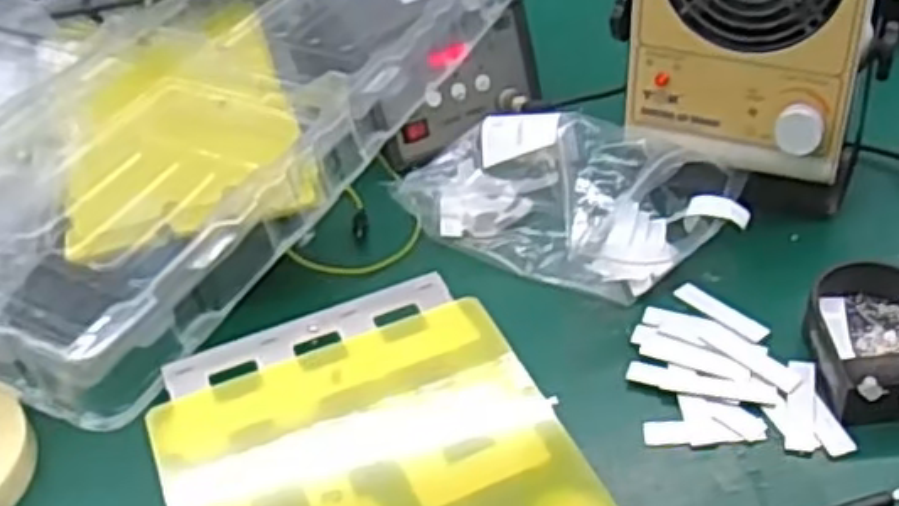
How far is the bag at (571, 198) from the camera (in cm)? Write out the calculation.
Endpoints: (396, 188), (748, 222)
Real size: about 23.0 cm
Size in pixels = sqrt((748 - 396)^2 + (222 - 188)^2) = 354 px
Focal length: about 1010 px
Distance from the camera = focal length * real size / size in pixels = 1010 * 23.0 / 354 = 65.6 cm
